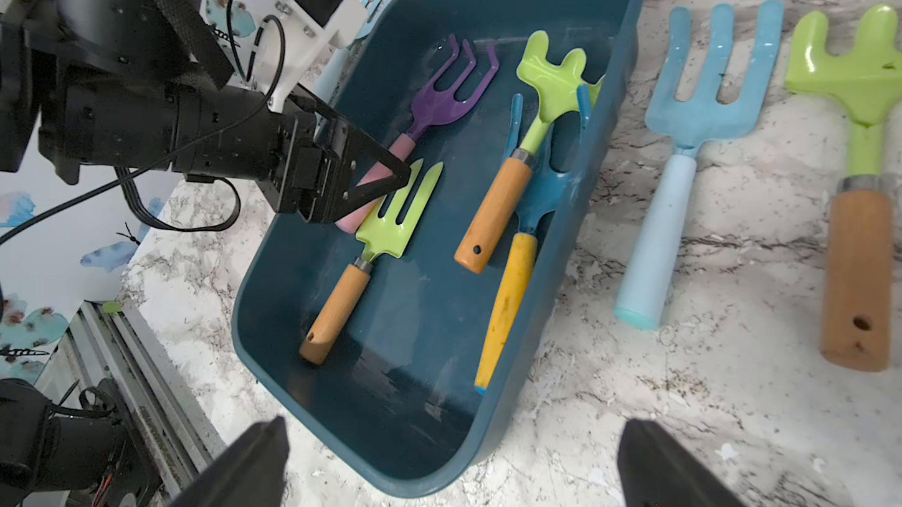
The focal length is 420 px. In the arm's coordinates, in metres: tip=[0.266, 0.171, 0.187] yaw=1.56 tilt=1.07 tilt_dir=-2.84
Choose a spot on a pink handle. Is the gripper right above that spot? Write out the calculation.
Pink handle: at (447, 91)
Where the gripper would land: (602, 465)
Error right in the picture ≈ -0.087 m
Error up in the picture ≈ 0.284 m
Picture right, in the arm's axes = (cos(yaw), sin(yaw)) = (cos(1.56), sin(1.56)) = (0.011, 1.000)
Picture up, in the arm's axes = (-sin(yaw), cos(yaw)) = (-1.000, 0.011)
Move = error right × picture right + error up × picture up = -0.087 × (0.011, 1.000) + 0.284 × (-1.000, 0.011) = (-0.285, -0.084) m
Goal = tip + move = (0.266, 0.171) + (-0.285, -0.084) = (-0.019, 0.087) m
Length of the move = √((-0.285)² + (-0.084)²) = 0.297 m
Lined up (within 0.02 m)? 0.297 ≥ 0.02, so no
